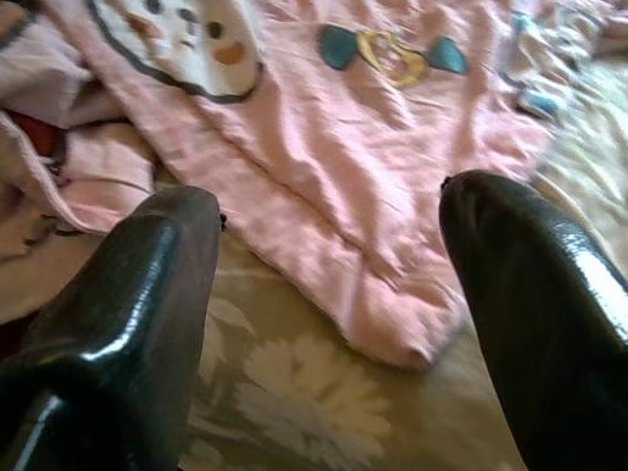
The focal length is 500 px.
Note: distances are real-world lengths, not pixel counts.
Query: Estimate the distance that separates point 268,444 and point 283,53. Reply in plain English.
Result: The distance separating point 268,444 and point 283,53 is roughly 33.4 centimeters.
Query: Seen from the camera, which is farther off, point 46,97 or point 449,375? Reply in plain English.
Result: Of point 46,97 and point 449,375, the more distant from the viewpoint is point 46,97.
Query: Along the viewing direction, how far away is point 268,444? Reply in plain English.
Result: The distance between the camera and point 268,444 comes out to 33.6 centimeters.
